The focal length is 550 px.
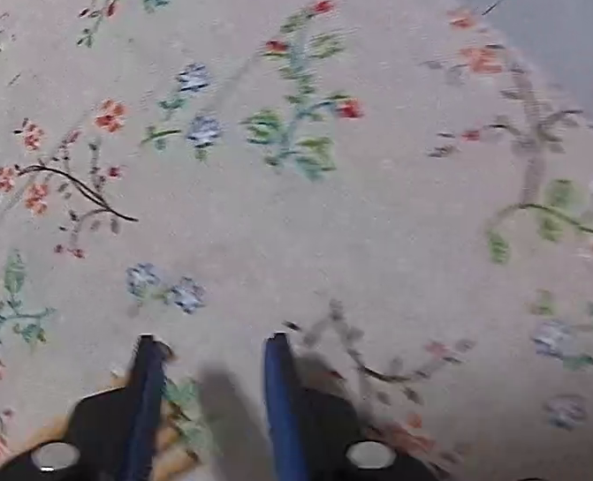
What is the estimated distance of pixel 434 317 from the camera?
131mm

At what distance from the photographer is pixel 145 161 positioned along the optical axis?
15.6 centimetres

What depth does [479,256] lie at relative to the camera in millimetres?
130

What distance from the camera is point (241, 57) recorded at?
153mm

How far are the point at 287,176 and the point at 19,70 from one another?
4.40 inches

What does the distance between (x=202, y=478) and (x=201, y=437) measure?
0.47 inches

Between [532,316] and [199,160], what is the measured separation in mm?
99

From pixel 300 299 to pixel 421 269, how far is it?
0.103 ft

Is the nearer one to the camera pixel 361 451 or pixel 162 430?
pixel 361 451

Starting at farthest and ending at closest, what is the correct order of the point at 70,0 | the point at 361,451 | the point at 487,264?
the point at 70,0 → the point at 487,264 → the point at 361,451

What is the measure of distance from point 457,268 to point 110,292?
96 mm

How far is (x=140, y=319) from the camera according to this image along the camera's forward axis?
0.15m

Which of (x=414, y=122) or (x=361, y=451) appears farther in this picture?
(x=414, y=122)

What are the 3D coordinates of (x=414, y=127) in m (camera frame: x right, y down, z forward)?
(0.031, -0.029, 0.138)

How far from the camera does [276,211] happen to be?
0.474 feet

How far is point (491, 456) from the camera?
0.400 feet

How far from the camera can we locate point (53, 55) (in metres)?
0.17

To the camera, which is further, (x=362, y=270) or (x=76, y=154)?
(x=76, y=154)

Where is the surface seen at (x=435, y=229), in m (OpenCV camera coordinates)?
(0.035, -0.003, 0.134)

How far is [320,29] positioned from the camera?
0.15 metres

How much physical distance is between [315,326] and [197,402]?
38 millimetres

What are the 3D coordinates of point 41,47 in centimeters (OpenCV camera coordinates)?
(-9.1, -7.1, 17.3)

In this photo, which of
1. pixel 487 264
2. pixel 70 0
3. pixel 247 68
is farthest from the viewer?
pixel 70 0
